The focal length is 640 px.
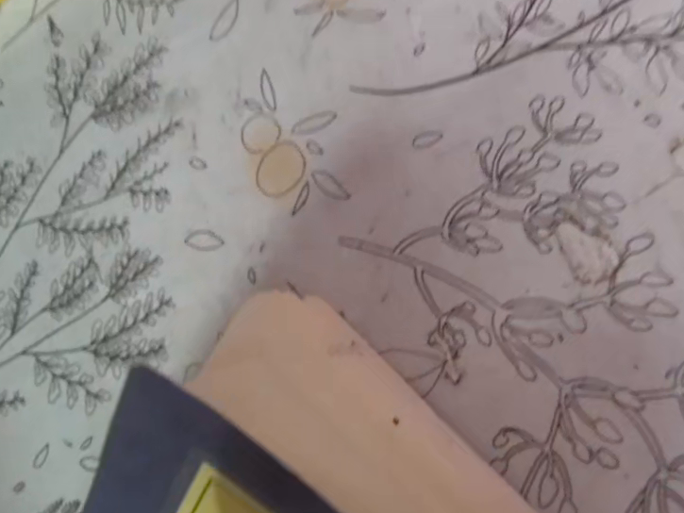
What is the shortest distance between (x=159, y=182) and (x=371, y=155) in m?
0.054

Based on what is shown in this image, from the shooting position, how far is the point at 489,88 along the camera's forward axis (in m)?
0.133

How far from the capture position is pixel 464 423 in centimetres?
12.9

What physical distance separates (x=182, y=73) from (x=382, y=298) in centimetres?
7.4

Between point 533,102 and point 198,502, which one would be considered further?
point 533,102

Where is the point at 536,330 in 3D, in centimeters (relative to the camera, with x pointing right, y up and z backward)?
(4.0, -1.4, -12.5)

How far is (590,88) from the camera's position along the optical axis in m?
0.125

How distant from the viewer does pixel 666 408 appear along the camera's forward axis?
0.115m

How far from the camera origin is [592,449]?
0.391 feet

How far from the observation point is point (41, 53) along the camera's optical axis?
0.588 feet

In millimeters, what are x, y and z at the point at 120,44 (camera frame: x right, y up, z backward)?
(-55, 51, -170)

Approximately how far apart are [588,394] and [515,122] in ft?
0.180

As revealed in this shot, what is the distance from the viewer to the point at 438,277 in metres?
0.134

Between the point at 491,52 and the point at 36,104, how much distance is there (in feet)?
0.391

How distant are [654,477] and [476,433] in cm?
3.5

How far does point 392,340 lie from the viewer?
137 mm

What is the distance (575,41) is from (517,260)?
0.149 ft

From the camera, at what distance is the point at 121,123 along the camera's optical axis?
168mm

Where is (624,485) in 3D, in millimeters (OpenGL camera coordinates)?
(55, -41, -117)
